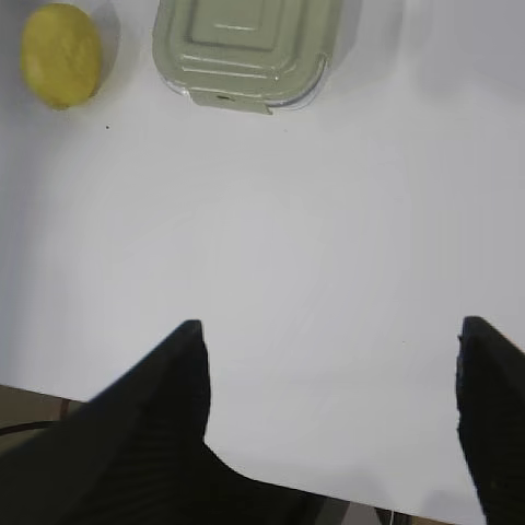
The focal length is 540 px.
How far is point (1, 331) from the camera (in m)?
0.37
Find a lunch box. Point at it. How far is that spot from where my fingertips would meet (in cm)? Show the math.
Where the fingertips would meet: pixel (329, 355), depth ≈ 12.1 cm
Lunch box: pixel (246, 49), depth ≈ 29.7 cm
Forward = object depth - fingertip depth = 29.7 - 12.1 = 17.6 cm
Right of the fingertips ≈ -4.7 cm
Down from the fingertips ≈ -13.2 cm
Straight-line distance = sqrt(forward^2 + right^2 + down^2) = sqrt(17.6^2 + (-4.7)^2 + (-13.2)^2) = 22.5 cm
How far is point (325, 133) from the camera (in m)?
0.34
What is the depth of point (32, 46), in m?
0.34
